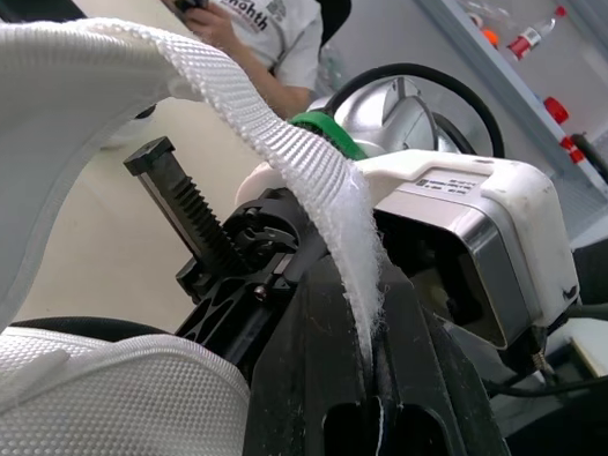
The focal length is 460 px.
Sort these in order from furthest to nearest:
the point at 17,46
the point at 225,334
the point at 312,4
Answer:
the point at 312,4, the point at 225,334, the point at 17,46

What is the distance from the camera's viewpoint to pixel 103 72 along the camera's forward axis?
7.1 cm

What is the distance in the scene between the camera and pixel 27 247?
91 mm

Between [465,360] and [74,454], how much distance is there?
2.52 inches

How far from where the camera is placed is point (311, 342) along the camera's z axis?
2.56 inches

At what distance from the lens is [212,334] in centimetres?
12.3

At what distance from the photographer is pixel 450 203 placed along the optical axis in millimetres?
115

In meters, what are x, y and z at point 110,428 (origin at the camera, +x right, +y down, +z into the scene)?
(-0.034, 0.035, 0.079)

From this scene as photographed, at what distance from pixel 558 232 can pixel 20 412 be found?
0.390ft

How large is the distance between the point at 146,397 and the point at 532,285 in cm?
9.3

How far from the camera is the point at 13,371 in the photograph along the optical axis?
7.9 cm

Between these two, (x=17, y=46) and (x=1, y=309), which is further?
(x=1, y=309)

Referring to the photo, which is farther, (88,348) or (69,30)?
(88,348)

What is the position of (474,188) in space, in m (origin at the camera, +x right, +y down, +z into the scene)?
(0.043, -0.010, 0.115)

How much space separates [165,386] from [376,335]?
0.047 metres

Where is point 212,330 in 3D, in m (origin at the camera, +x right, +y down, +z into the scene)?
(-0.026, 0.030, 0.131)

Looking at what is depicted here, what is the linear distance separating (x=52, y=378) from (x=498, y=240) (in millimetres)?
98

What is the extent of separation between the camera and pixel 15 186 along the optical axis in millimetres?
82

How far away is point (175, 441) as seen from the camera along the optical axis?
8.5 cm

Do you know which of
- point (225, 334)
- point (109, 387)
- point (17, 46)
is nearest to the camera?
point (17, 46)

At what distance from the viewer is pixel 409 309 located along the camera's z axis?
2.78 inches

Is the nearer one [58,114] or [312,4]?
[58,114]

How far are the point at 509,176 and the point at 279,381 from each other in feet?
0.259
